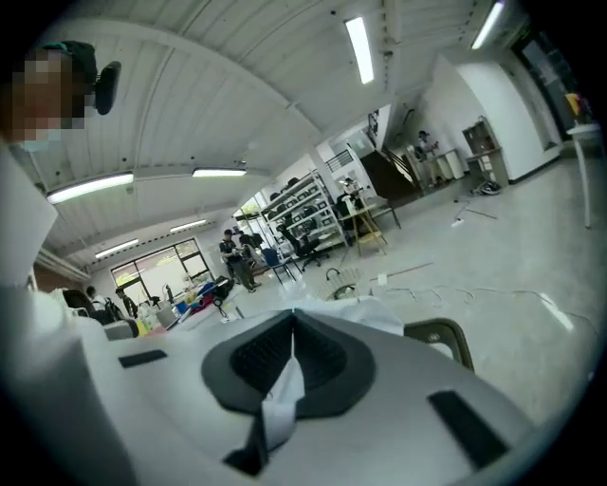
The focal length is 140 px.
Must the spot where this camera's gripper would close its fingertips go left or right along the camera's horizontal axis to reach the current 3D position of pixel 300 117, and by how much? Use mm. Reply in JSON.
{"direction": "right", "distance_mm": 138}

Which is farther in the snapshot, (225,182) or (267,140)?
(225,182)

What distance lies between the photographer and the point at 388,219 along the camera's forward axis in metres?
3.157

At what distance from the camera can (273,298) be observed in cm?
246.5

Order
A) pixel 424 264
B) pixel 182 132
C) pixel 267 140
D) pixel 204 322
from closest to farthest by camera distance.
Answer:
pixel 204 322 < pixel 424 264 < pixel 182 132 < pixel 267 140

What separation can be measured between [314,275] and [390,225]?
87.40 inches

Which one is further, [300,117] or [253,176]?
[253,176]

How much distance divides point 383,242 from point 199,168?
11.553ft

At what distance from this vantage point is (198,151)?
2.037 m

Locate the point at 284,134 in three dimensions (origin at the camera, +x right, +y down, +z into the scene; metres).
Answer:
(-0.207, -2.482, 2.775)

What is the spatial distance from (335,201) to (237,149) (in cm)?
261.9

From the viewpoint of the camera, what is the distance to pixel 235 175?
288.8 centimetres

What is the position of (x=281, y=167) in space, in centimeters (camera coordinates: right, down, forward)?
(-36.6, -232.8, 404.1)

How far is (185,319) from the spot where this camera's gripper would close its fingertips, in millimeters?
729

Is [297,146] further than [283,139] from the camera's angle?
Yes

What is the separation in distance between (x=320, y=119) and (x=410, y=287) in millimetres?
3697

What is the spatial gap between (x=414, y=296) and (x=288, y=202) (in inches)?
138.80

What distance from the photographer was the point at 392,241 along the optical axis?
220.9cm

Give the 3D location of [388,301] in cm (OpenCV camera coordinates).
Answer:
(84.2, 50.6, 108.7)

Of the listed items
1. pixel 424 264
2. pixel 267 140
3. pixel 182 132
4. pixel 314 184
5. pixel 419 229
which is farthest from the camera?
pixel 314 184

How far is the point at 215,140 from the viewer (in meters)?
2.018

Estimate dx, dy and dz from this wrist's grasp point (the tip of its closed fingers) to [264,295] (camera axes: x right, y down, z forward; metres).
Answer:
(-0.592, 1.005, 2.727)

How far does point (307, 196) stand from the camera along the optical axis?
352.2 cm

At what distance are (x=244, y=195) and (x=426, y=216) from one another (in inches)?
213.84

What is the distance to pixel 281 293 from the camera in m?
2.523

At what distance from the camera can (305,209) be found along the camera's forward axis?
3.764m

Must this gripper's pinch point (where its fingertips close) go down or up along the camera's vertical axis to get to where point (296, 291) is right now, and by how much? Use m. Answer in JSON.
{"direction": "down", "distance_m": 0.728}
